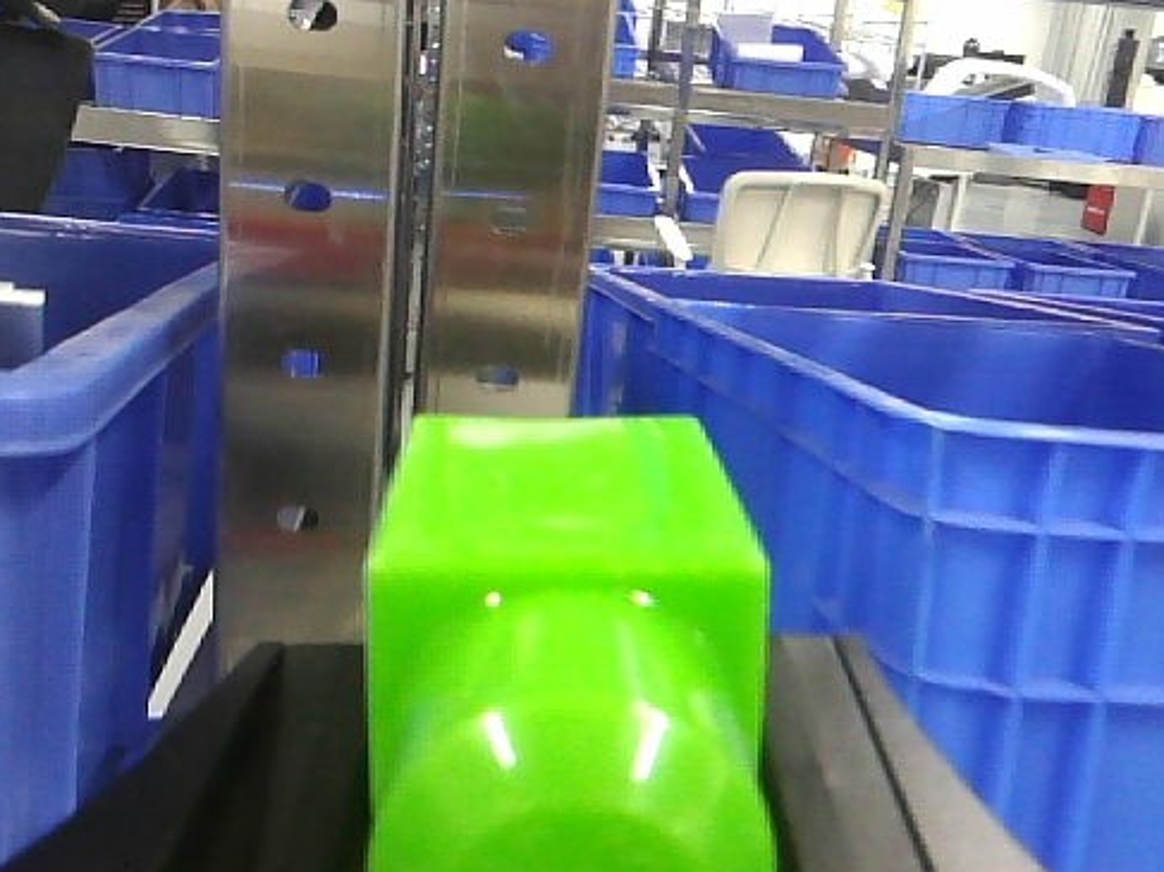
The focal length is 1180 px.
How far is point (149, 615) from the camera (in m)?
0.408
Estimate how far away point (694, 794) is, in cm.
7.8
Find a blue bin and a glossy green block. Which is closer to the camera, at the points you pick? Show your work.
Blue bin: at (1067, 524), depth ≈ 33.7 cm
Glossy green block: at (572, 854), depth ≈ 7.7 cm
Comparison: 7.7 < 33.7
Closer: glossy green block
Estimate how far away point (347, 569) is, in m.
0.354
